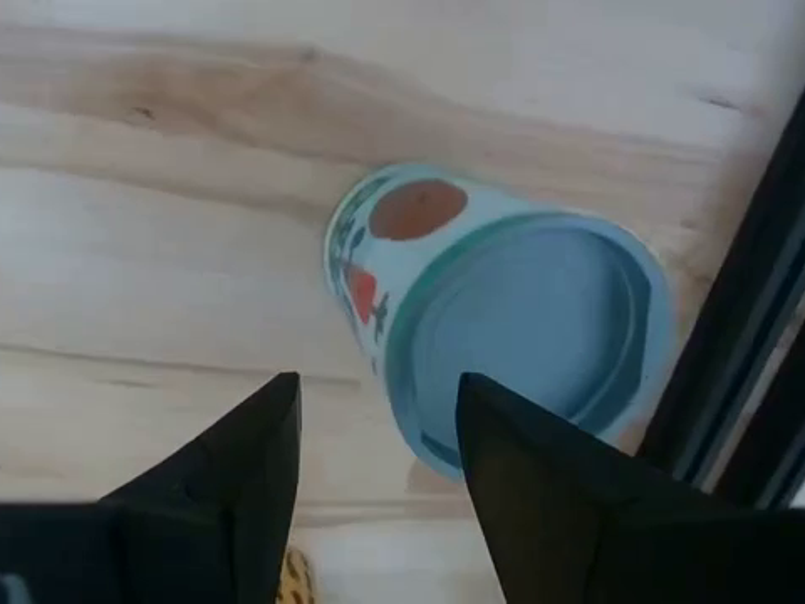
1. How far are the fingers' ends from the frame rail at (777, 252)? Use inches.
7.1
